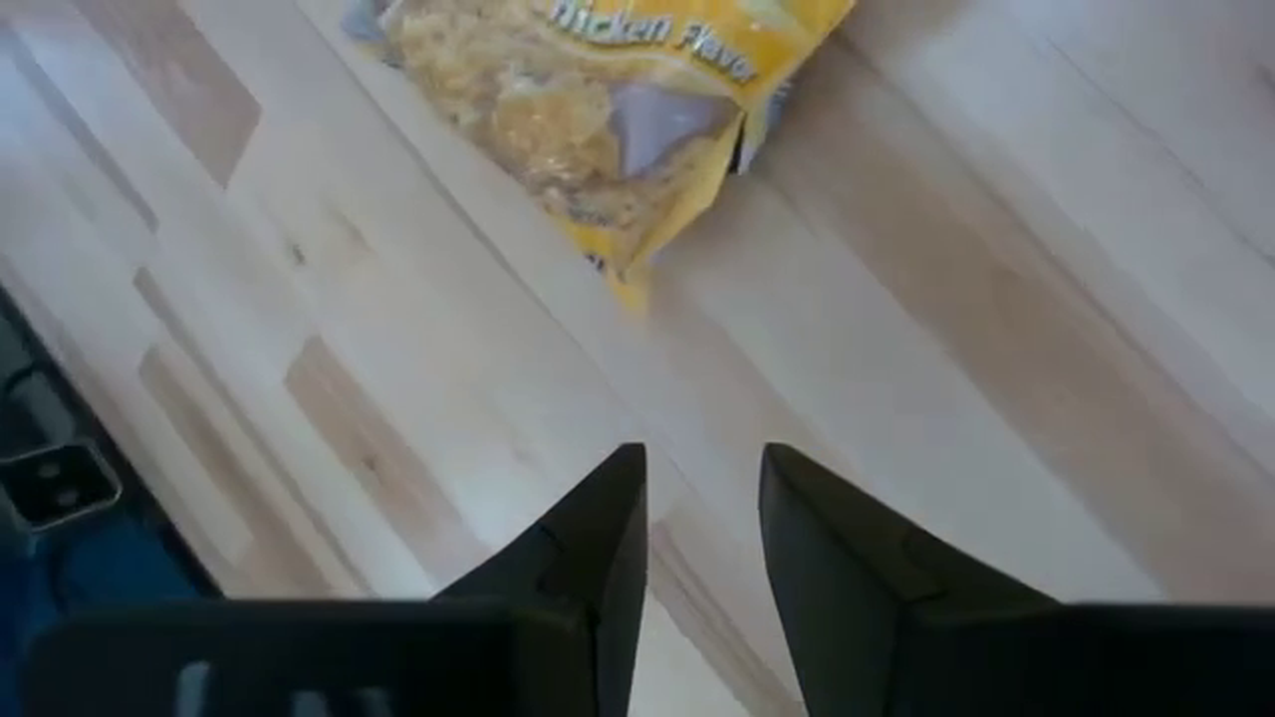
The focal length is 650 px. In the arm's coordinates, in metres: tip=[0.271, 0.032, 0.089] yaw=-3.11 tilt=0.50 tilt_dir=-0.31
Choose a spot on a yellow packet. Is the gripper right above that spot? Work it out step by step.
Yellow packet: at (608, 92)
Going straight down, the gripper lands at: (824, 372)
Offset right in the picture ≈ -0.046 m
Offset up in the picture ≈ 0.073 m
Picture right, in the arm's axes = (cos(yaw), sin(yaw)) = (cos(-3.11), sin(-3.11)) = (-1.000, -0.032)
Picture up, in the arm's axes = (-sin(yaw), cos(yaw)) = (0.032, -1.000)
Move = offset right × picture right + offset up × picture up = -0.046 × (-1.000, -0.032) + 0.073 × (0.032, -1.000) = (0.048, -0.072) m
Target = tip + move = (0.271, 0.032) + (0.048, -0.072) = (0.319, -0.040) m
Distance to move = √(0.048² + (-0.072)²) = 0.087 m
Lined up (within 0.02 m)? 0.087 ≥ 0.02, so no
